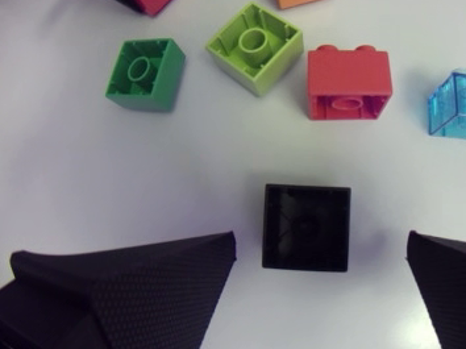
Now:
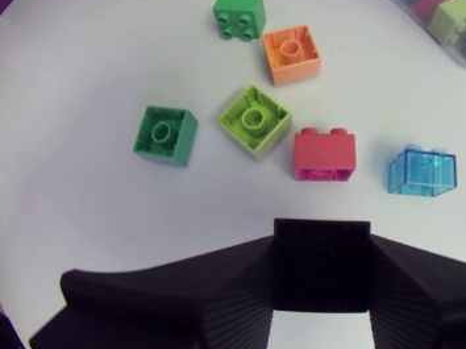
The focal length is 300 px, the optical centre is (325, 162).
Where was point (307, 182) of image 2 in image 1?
[325, 121]
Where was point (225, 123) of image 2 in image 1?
[217, 48]
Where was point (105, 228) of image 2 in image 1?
[80, 196]
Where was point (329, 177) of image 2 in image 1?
[354, 112]
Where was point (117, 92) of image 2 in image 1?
[98, 40]
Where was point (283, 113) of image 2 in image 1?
[292, 32]
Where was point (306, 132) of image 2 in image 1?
[323, 49]
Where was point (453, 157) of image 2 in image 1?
out of view
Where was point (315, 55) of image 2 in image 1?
out of view
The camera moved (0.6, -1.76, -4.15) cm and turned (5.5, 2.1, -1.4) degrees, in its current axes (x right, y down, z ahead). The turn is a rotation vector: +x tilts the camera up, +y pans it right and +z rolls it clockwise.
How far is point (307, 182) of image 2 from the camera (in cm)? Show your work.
Same point in image 1: (325, 121)
Lens distortion: small
With the camera's turn undone = (325, 121) rotated by (-5.5, -2.1, 1.4) degrees = (315, 150)
Shift in y = 150 - 182 = -32 px
Pixels from centre = 150 - 162 = -12 px
Depth = (focal length * move down - pixels from centre * move ahead) / shift = (300 * (-1.76) - (-12) * (-4.15)) / (-32) = (-528 - 49.8) / (-32) = -577.8 / (-32) = 18.1 cm
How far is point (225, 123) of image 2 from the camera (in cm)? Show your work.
Same point in image 1: (217, 48)
Lens distortion: too large to triangulate
Depth ≈ 17.1 cm
